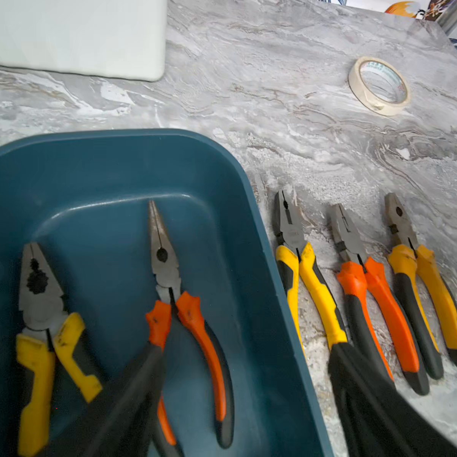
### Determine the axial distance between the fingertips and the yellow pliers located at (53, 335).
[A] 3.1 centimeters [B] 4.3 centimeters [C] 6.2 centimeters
B

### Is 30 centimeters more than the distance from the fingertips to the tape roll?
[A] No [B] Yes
A

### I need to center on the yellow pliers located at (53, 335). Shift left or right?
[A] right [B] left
B

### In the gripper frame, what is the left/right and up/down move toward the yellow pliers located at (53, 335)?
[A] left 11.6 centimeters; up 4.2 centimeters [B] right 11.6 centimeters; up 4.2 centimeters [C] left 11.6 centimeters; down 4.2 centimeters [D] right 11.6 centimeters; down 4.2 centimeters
C

